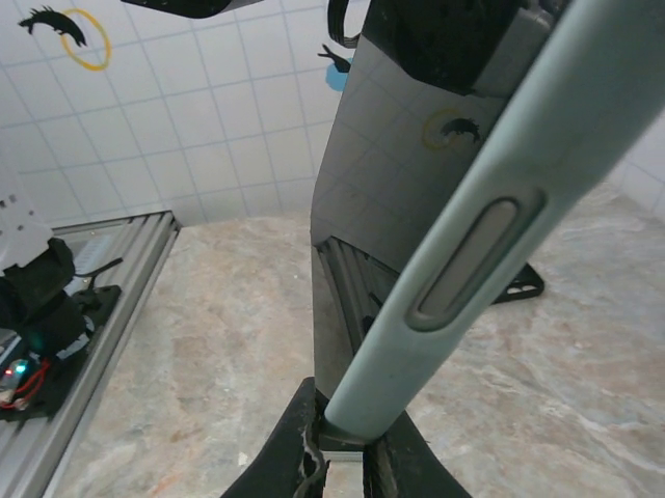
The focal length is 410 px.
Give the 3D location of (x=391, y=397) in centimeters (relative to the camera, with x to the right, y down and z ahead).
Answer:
(0.9, 2.3, 6.3)

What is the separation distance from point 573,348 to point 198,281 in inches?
18.12

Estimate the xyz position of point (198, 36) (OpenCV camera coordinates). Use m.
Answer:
(-0.201, -0.312, 0.589)

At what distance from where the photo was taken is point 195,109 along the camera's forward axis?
0.65 meters

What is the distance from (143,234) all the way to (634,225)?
74.7cm

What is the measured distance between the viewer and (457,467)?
320 millimetres

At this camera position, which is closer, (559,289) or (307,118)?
(559,289)

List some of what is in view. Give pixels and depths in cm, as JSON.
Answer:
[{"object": "case", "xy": [488, 218], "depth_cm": 4.4}]

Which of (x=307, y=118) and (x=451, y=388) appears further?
(x=307, y=118)

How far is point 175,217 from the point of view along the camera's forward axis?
2.483 ft

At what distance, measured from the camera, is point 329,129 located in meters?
0.68

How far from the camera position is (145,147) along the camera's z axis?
2.228 ft

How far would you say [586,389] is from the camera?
36.0cm

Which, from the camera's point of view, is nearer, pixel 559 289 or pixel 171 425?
pixel 171 425

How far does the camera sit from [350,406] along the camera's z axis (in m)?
0.07

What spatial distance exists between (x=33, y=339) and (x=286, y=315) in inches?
10.85

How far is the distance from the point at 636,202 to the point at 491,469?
0.48 m

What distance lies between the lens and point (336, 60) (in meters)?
0.62
